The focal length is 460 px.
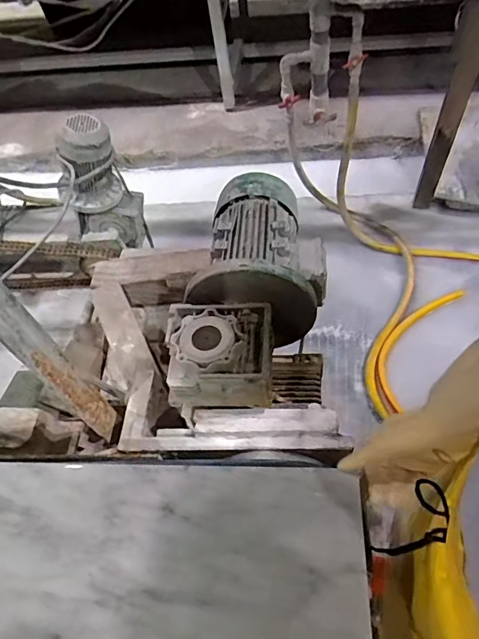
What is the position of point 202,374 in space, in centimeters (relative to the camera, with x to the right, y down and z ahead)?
(-4.6, 7.0, 59.6)

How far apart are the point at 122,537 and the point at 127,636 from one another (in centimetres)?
9.8

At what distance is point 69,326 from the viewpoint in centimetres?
183.7

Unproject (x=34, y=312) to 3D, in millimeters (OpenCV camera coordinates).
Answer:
(-791, -29, 1810)

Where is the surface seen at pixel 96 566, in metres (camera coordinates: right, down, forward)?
(-0.165, 0.285, 0.544)

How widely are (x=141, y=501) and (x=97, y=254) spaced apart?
1021 mm

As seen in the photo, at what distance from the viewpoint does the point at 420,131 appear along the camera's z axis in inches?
91.15

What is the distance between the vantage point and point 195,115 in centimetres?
263.5

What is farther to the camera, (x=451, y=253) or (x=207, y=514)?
(x=451, y=253)

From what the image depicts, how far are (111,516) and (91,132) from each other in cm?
107.2

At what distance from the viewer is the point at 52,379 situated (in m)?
0.564

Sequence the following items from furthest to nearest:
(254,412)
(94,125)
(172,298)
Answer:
(94,125) > (172,298) > (254,412)

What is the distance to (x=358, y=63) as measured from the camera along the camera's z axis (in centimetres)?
134.0

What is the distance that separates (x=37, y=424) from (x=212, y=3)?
1993 millimetres

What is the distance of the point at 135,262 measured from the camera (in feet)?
3.588

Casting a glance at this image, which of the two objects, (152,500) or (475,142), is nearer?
(152,500)

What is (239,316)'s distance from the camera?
64.8 centimetres

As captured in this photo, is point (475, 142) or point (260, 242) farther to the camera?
point (475, 142)

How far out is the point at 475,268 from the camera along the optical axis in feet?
5.551

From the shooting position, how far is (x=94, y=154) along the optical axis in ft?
4.324

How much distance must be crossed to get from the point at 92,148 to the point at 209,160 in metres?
1.179

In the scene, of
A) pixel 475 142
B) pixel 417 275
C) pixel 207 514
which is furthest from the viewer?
pixel 475 142

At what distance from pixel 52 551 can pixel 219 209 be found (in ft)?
1.757
